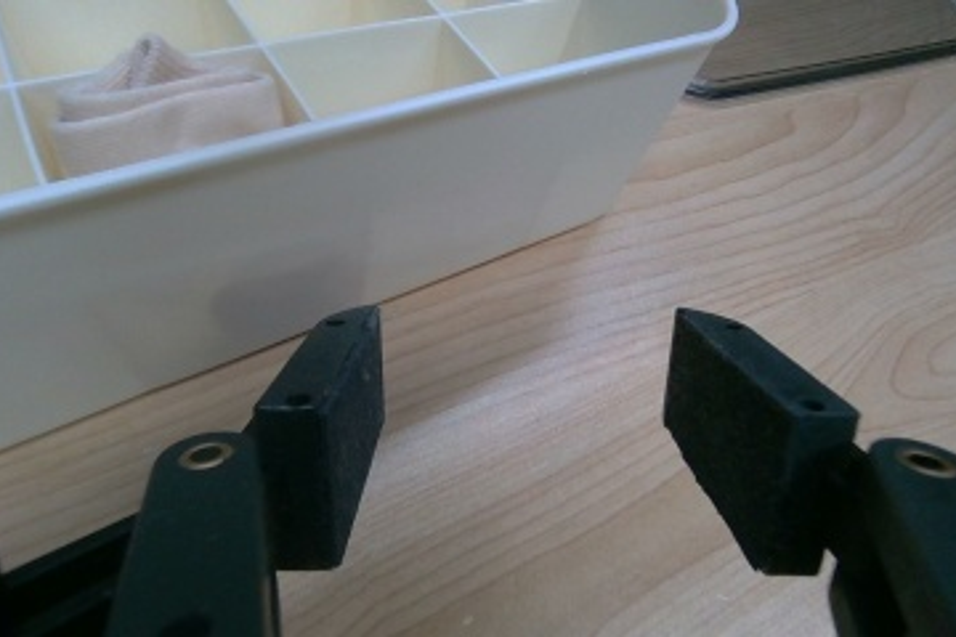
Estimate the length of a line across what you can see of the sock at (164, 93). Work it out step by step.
Physical size: about 4.4 cm
Opposite edges: (56, 121), (254, 71)
Apparent size = sqrt((254 - 56)^2 + (121 - 71)^2) = 204 px
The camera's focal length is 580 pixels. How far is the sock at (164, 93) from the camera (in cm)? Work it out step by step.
Depth = focal length * physical size / apparent size = 580 * 4.4 / 204 = 12.5 cm
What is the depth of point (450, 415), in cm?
16.1
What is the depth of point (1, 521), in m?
0.128
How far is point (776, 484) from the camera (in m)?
0.071
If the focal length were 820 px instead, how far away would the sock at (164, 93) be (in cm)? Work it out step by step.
Depth = focal length * physical size / apparent size = 820 * 4.4 / 204 = 17.7 cm
